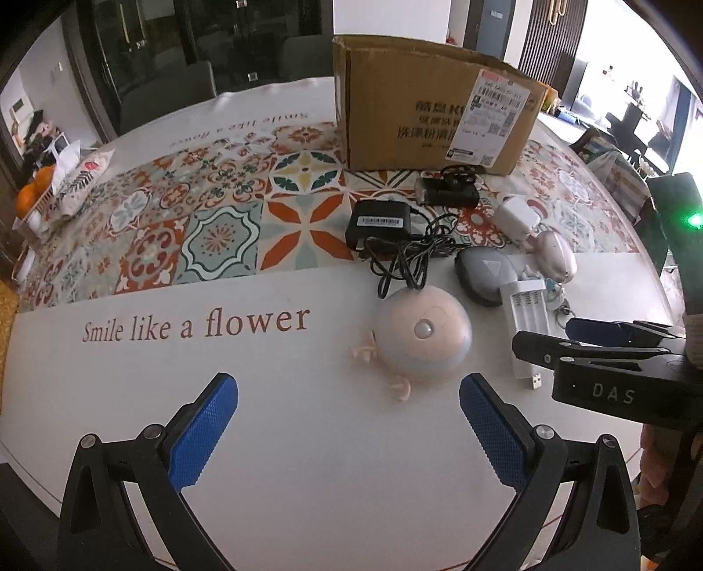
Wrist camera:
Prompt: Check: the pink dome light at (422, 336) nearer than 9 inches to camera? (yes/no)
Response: Yes.

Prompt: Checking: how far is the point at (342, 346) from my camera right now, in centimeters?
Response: 19.9

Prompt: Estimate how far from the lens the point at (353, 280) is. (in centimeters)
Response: 22.6

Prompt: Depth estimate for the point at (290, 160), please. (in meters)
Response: 0.312

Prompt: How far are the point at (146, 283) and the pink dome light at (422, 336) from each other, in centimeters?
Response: 26.8

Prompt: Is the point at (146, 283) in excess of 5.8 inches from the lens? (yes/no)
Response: Yes.

